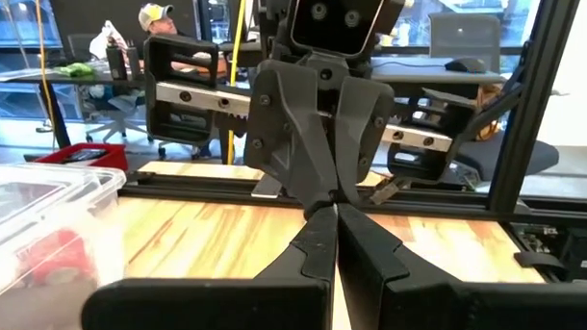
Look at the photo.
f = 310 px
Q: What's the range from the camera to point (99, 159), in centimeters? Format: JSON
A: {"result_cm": 216.8}
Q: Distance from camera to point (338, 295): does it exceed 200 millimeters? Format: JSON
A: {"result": true}
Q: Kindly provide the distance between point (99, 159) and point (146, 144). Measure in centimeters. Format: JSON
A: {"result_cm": 72.7}
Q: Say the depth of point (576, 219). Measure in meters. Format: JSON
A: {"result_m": 0.510}
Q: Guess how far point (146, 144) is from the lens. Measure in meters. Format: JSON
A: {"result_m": 2.880}
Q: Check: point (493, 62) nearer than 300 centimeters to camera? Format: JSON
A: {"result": true}
